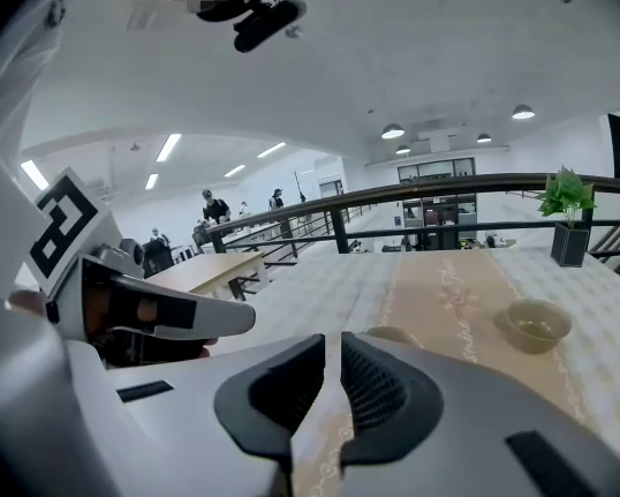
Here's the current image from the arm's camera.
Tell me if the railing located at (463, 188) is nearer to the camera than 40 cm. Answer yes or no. No
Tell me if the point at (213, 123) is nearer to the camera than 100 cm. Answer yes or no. No
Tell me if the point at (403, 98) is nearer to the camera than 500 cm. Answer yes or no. Yes
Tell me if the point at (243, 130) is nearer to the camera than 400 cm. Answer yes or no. Yes
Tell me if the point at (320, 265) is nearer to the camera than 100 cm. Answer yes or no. Yes
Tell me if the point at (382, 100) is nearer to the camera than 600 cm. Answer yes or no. Yes
